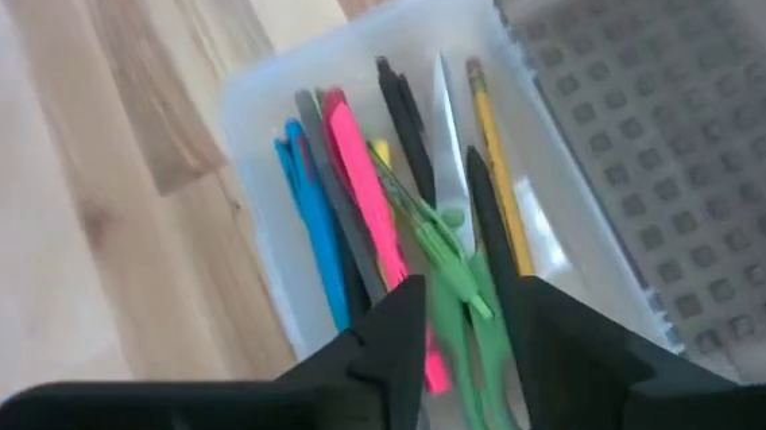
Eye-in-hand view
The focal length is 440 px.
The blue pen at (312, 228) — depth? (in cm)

20.2

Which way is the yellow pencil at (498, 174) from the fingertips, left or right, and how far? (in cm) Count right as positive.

2.0

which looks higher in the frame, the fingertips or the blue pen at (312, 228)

the blue pen at (312, 228)

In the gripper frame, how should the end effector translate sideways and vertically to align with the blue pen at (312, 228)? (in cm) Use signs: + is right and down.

(-6.6, 2.0)

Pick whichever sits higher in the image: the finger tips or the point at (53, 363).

the finger tips

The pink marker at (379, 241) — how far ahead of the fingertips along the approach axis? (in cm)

7.2

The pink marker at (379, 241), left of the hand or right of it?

left

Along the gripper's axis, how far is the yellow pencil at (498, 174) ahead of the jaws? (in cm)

10.0

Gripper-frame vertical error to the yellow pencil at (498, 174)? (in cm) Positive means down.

-0.3

